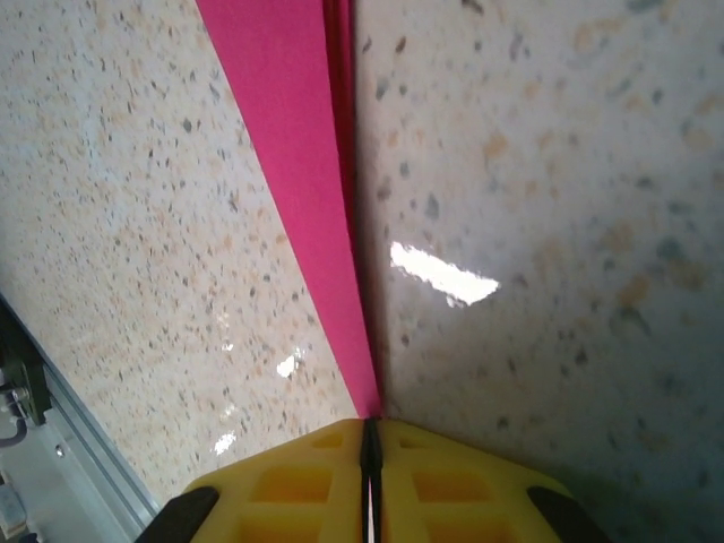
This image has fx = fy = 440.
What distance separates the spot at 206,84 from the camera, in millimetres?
Its depth is about 101mm.
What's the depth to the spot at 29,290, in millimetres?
Its depth is about 269mm.
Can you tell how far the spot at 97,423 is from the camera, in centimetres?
About 24.9cm from the camera.
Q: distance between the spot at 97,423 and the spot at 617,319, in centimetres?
Estimated: 27.7cm.
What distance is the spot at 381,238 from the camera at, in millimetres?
Somewhere near 80mm.
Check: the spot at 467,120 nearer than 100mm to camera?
yes
